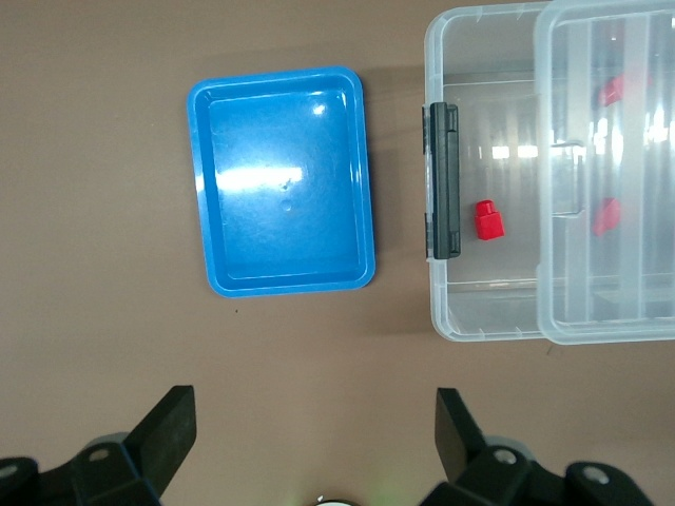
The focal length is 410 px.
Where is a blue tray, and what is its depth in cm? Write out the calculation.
Position in the image: (280, 155)
Edge pixels: (272, 74), (290, 292)
Span in the image = √((290 − 272)² + (292 − 74)²) = 219 px
Actual span ≈ 32.6 cm
Depth = focal length × actual span ÷ span in the image = 410 × 32.6 ÷ 219 = 61.0 cm
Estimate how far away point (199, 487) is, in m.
0.72
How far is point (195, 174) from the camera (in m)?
0.62
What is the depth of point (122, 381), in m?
0.70
